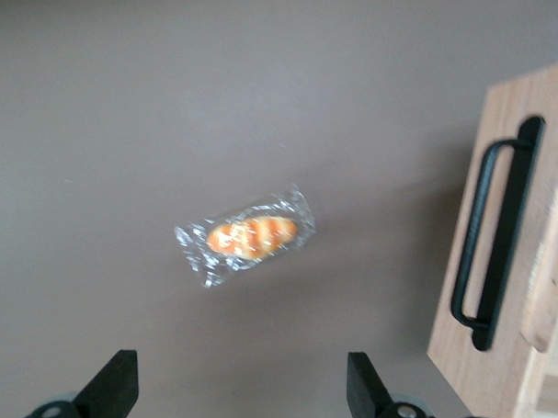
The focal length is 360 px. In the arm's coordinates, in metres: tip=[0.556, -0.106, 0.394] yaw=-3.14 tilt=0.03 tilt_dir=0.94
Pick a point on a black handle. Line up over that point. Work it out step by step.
Black handle: at (526, 146)
Going straight down, the gripper lands at: (261, 212)
Error right in the picture ≈ 0.214 m
Error up in the picture ≈ 0.089 m
Picture right, in the arm's axes = (cos(yaw), sin(yaw)) = (cos(-3.14), sin(-3.14)) = (-1.000, -0.002)
Picture up, in the arm's axes = (-sin(yaw), cos(yaw)) = (0.002, -1.000)
Move = error right · picture right + error up · picture up = 0.214 · (-1.000, -0.002) + 0.089 · (0.002, -1.000) = (-0.214, -0.089) m
Target = tip + move = (0.556, -0.106) + (-0.214, -0.089) = (0.342, -0.195) m
Length of the move = √((-0.214)² + (-0.089)²) = 0.232 m
Already lined up (within 0.02 m)? 0.232 ≥ 0.02, so no
